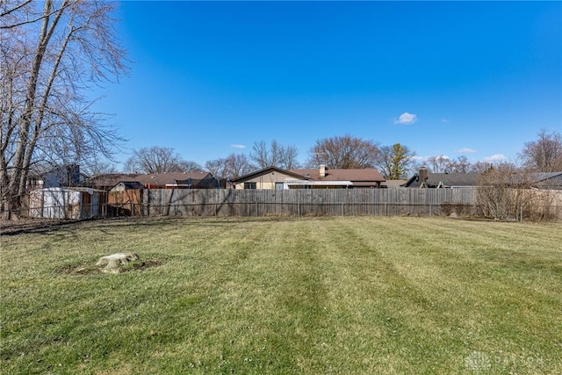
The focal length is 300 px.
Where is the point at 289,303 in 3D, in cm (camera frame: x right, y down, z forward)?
(11, 148, 381)

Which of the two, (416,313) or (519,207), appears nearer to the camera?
(416,313)

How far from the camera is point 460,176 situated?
3069 centimetres

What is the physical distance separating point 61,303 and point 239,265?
2.73 meters

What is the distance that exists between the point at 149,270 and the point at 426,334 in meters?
4.35

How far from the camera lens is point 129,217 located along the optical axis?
16.0 m

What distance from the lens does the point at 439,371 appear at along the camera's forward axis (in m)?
2.45

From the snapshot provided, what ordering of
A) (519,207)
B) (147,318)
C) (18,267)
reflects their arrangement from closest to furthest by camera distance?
(147,318), (18,267), (519,207)

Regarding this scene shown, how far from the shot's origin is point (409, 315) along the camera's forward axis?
3.47 meters

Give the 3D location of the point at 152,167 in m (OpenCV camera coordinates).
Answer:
(-25.65, -4.03, 59.72)

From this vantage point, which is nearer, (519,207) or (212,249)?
(212,249)

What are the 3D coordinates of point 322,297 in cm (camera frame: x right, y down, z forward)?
(56, 148, 405)

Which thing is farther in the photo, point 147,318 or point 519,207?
point 519,207

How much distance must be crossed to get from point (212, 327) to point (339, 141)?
45380 millimetres

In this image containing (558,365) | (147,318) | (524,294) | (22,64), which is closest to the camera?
(558,365)

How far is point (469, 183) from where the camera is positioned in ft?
94.5

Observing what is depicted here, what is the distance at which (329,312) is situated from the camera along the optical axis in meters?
3.58

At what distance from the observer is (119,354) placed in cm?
264

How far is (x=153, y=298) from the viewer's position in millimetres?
3928

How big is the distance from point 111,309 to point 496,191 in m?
17.3

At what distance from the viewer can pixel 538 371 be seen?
2.44m

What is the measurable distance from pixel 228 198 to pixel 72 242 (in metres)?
10.0

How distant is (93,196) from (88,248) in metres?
10.4
